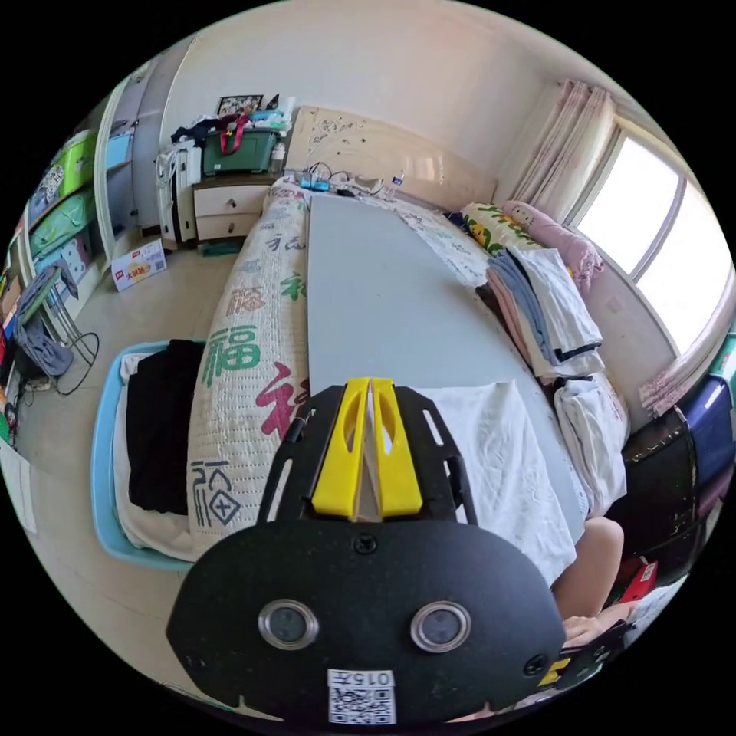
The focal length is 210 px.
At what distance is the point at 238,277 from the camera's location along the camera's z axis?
419mm

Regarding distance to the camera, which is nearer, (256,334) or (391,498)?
(391,498)

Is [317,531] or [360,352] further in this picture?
[360,352]

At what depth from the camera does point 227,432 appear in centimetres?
22.3

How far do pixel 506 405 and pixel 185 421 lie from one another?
0.669 metres

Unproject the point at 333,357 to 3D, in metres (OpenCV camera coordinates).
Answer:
(-0.057, -0.025, 0.318)

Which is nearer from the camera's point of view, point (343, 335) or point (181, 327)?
point (343, 335)

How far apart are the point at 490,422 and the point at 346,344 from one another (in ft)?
0.883

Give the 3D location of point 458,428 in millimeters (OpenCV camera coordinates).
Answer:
(127, 78, 292)

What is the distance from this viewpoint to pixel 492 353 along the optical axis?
469 mm

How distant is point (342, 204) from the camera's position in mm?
905

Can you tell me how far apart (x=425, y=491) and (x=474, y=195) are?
2.794 meters

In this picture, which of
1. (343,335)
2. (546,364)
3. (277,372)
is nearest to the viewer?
(277,372)

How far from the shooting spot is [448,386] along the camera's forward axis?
1.168ft

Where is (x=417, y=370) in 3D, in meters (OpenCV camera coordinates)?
(0.077, -0.007, 0.355)

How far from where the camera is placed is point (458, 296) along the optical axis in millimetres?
587

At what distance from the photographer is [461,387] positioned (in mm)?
367

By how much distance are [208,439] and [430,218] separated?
1.809 meters

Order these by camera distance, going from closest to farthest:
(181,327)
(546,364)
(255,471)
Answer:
1. (255,471)
2. (546,364)
3. (181,327)

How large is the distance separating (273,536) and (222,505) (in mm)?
215

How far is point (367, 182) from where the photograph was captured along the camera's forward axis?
120.4 centimetres

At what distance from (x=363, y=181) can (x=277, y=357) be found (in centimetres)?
166.6

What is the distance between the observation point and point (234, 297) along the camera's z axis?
0.374m
